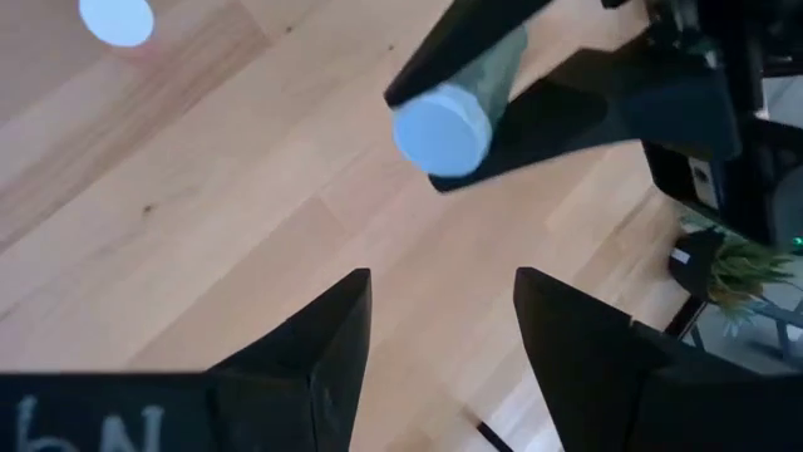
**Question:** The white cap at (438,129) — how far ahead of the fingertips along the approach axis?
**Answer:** 17 millimeters

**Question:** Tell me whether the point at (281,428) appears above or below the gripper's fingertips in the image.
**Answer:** below

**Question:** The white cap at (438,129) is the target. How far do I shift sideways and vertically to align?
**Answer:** left: 1 millimeter, then up: 41 millimeters

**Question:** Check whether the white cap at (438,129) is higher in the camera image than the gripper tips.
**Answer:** yes

